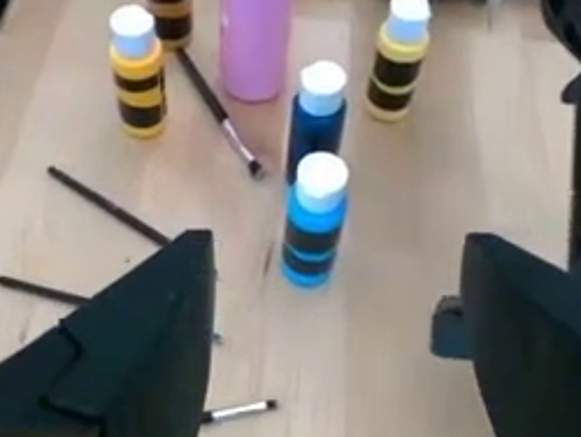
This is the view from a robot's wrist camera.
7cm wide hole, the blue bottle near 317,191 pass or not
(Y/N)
Y.
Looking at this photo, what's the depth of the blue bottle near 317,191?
Around 40.3cm.
